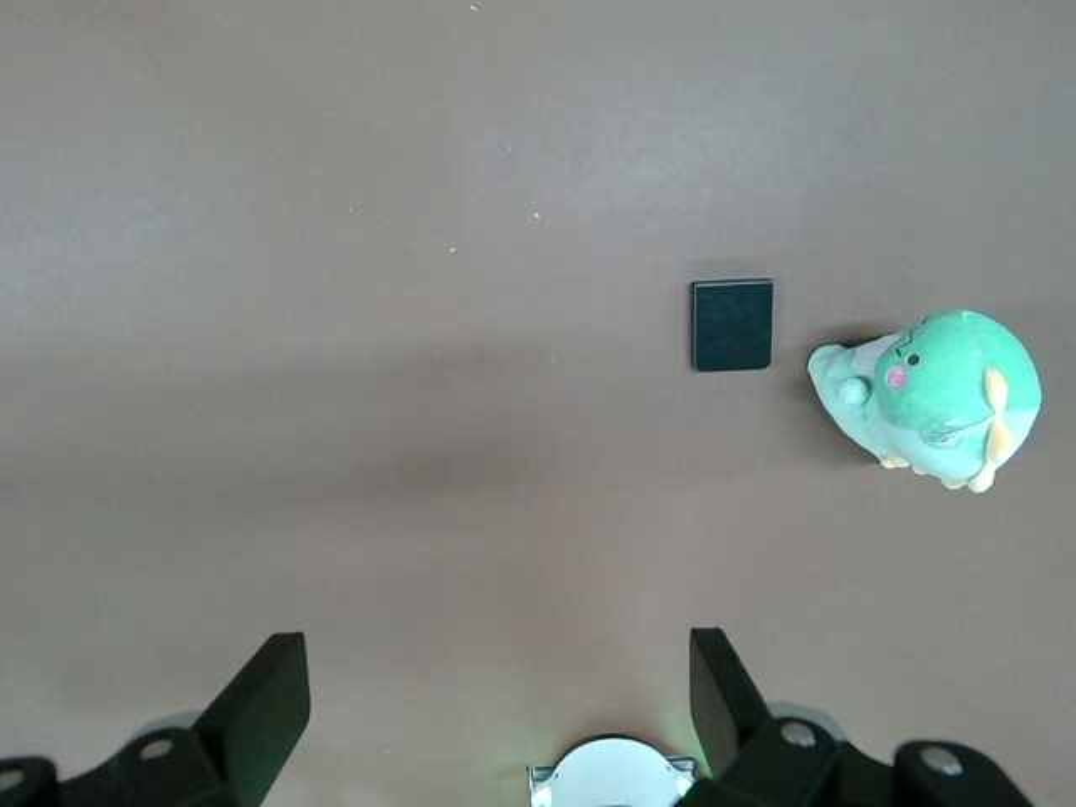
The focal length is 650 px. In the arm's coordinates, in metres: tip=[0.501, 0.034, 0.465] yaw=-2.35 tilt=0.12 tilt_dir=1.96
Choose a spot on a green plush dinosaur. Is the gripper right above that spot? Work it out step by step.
Green plush dinosaur: pixel (925, 395)
Spot straight below the gripper: (549, 356)
Error right in the image ~ 0.267 m
Error up in the image ~ -0.004 m
Image right, in the arm's axes = (cos(yaw), sin(yaw)) = (cos(-2.35), sin(-2.35)) = (-0.703, -0.711)
Image up, in the arm's axes = (-sin(yaw), cos(yaw)) = (0.711, -0.703)
Move = error right * image right + error up * image up = 0.267 * (-0.703, -0.711) + (-0.004) * (0.711, -0.703) = (-0.191, -0.187) m
Target = tip + move = (0.501, 0.034) + (-0.191, -0.187) = (0.310, -0.153) m
Length of the move = sqrt((-0.191)**2 + (-0.187)**2) = 0.267 m
Lined up (within 0.02 m)? 0.267 >= 0.02, so no
